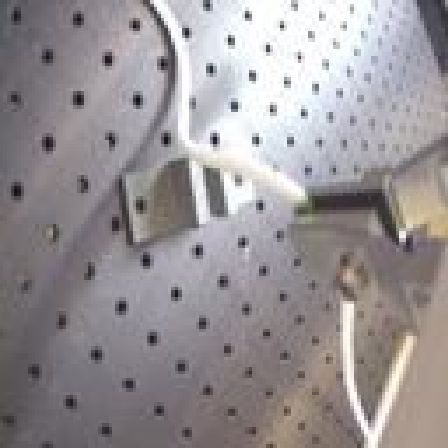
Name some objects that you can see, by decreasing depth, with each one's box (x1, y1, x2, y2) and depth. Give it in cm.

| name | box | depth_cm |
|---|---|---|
| white cable | [371, 332, 416, 441] | 37.5 |
| metal bracket | [122, 158, 256, 245] | 20.3 |

